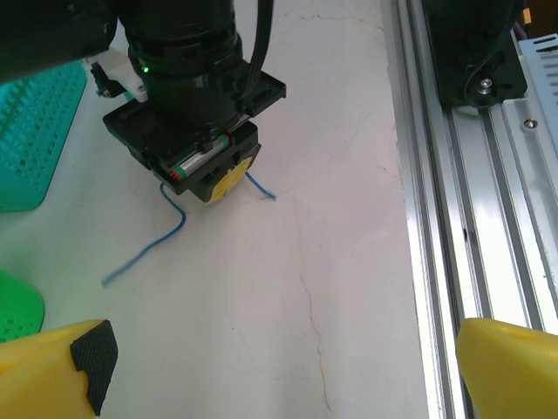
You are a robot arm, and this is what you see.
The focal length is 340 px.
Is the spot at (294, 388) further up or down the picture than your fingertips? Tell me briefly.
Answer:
The spot at (294, 388) is further down in the picture.
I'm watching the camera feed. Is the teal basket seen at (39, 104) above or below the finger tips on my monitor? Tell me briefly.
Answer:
The teal basket seen at (39, 104) appears above the finger tips in the photo.
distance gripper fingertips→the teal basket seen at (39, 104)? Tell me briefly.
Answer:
Estimated at 0.37m.
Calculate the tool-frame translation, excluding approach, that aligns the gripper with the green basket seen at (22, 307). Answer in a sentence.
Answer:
You'd move 0.21m to the left and 0.12m down.
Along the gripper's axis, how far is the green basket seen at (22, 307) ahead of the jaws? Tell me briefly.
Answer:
Around 0.14m forward.
